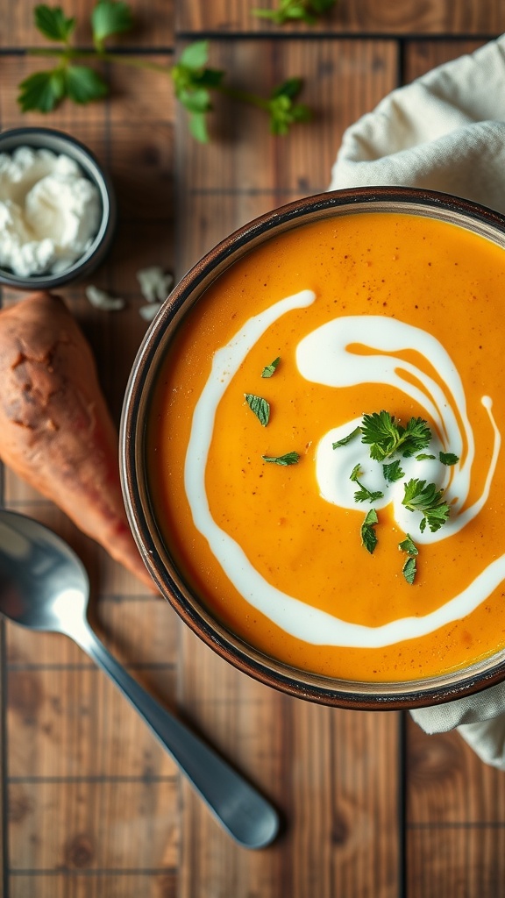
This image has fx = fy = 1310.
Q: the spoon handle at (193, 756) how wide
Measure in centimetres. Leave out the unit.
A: 1.4
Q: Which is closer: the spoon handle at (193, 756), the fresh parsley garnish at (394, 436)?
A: fresh parsley garnish
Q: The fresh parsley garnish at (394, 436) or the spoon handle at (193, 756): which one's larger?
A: spoon handle
